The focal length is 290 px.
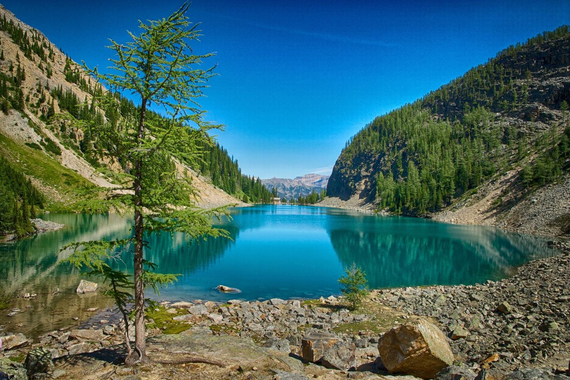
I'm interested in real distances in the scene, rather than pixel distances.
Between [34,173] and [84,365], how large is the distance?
81537mm

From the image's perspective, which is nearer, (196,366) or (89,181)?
(196,366)

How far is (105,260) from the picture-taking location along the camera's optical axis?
1206 inches

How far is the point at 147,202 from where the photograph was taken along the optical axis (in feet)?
26.0

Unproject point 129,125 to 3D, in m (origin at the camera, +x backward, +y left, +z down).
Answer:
(-8.46, 4.49, -1.86)

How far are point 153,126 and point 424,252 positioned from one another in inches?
1681

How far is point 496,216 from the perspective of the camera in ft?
244

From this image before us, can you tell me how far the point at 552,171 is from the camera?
6919 cm

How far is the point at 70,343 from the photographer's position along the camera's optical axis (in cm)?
1177

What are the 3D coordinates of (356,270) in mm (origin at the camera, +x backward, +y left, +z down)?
(-19984, -4838, 5469)

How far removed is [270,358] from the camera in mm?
9328

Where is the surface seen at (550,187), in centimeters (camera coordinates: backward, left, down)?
(-6462, -5844, -63)

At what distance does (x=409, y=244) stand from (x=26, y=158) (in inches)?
3489

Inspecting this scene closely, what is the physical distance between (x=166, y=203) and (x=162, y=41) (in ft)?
14.3

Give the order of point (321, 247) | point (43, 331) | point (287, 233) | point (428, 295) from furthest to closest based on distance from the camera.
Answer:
1. point (287, 233)
2. point (321, 247)
3. point (428, 295)
4. point (43, 331)

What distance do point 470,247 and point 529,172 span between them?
4536cm

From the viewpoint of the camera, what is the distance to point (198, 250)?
39719 mm

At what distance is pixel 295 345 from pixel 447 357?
5.98m

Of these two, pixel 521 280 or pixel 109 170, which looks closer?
pixel 109 170

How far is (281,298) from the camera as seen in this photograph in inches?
833

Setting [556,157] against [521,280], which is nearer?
[521,280]

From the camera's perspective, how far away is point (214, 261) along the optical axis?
33406 millimetres

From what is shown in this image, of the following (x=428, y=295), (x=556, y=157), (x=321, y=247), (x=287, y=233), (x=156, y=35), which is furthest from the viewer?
(x=556, y=157)
